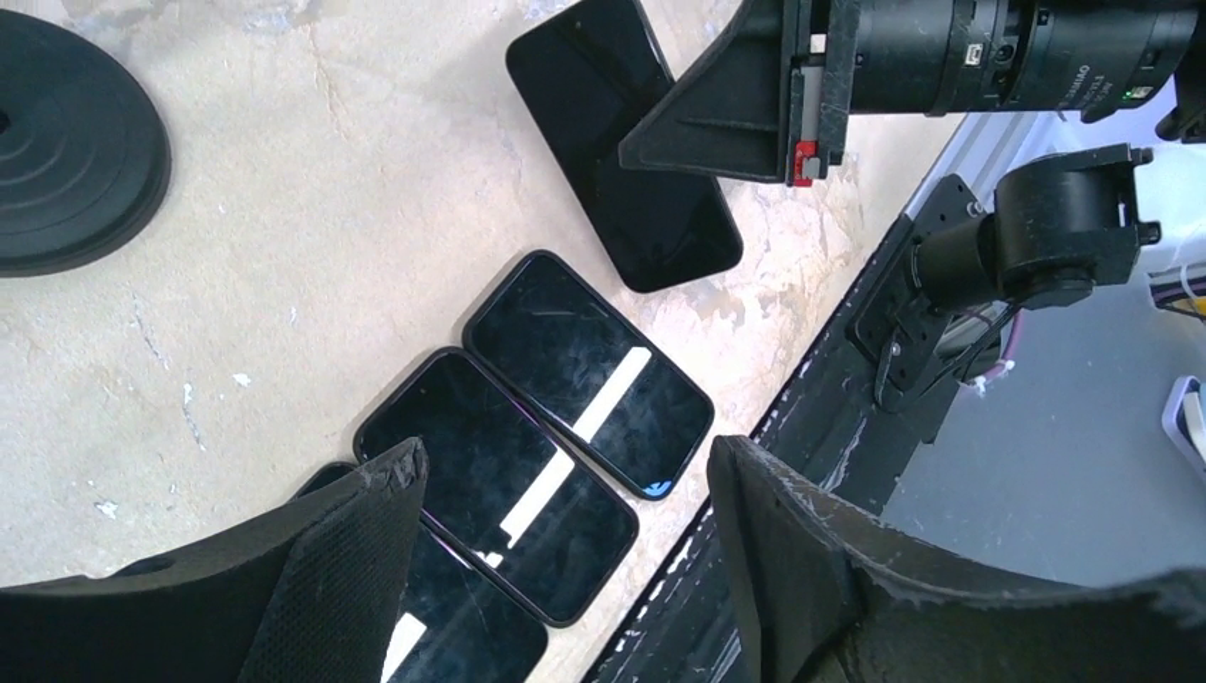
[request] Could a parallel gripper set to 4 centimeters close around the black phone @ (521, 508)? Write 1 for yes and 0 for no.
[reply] 0
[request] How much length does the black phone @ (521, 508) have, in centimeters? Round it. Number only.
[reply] 15
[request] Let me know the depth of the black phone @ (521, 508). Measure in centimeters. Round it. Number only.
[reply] 32
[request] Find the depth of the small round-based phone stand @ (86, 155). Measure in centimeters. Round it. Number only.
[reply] 25
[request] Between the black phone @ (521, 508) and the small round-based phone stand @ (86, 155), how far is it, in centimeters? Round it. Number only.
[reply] 25
